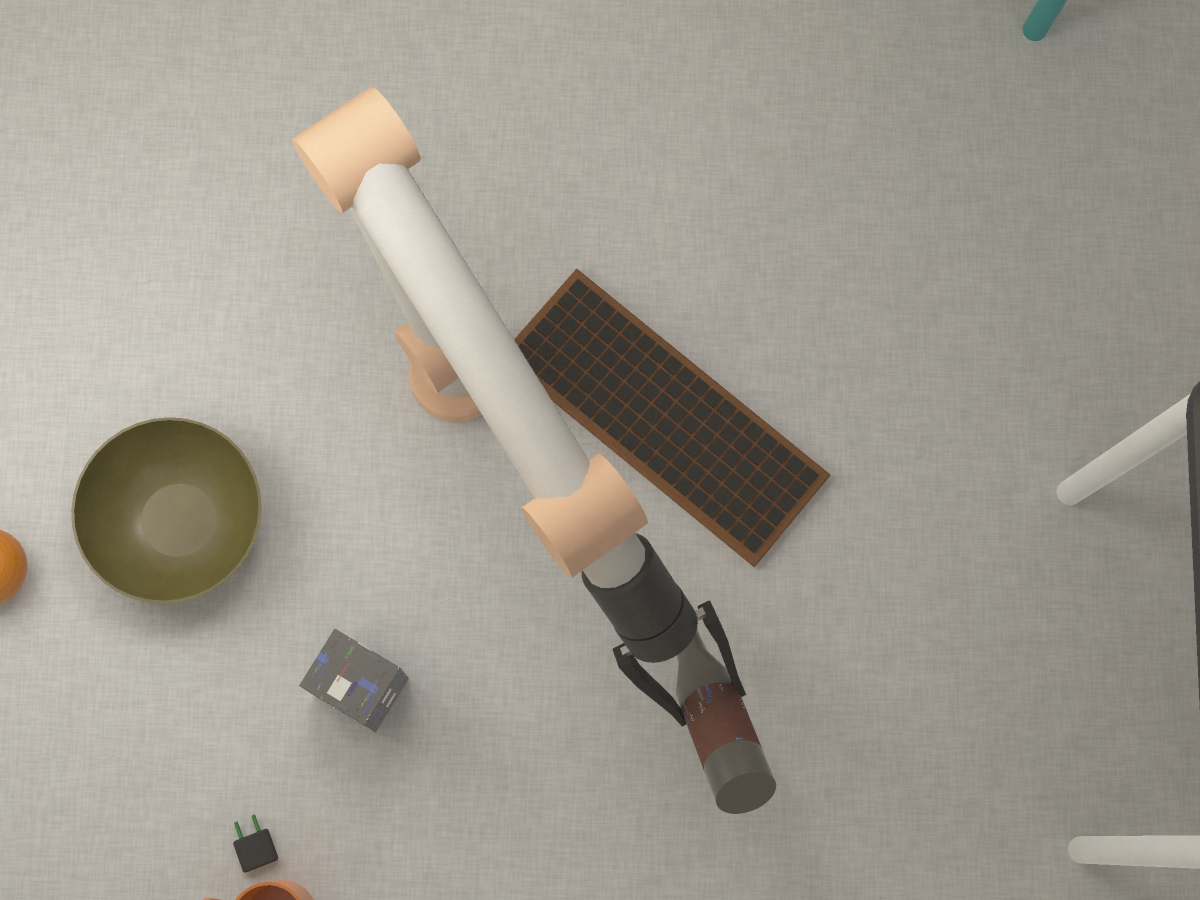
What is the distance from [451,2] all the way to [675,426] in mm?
555

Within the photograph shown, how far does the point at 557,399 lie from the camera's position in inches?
80.40

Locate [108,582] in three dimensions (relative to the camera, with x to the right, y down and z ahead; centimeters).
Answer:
(-50.2, 13.5, 193.2)

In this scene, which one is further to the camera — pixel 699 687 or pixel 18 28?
pixel 18 28

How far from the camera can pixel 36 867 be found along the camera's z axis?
1.940m

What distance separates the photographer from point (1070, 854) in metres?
1.970

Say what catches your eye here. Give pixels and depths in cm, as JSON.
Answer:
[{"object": "keyboard", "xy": [668, 418], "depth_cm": 204.2}, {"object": "box", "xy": [354, 680], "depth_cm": 186.4}]

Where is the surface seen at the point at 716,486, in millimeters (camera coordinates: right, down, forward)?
(125, 39, 2025)

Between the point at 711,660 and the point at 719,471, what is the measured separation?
0.778ft

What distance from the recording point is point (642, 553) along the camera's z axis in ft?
5.557

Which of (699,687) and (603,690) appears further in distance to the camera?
(603,690)

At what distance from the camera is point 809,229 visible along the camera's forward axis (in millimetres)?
2105

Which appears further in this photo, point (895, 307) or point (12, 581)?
point (895, 307)

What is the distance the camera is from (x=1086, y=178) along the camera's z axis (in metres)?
2.127

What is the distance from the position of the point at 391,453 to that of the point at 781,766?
53.3cm

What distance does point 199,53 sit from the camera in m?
2.124

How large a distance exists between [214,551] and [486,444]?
0.310 metres

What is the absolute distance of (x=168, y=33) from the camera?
6.982 ft
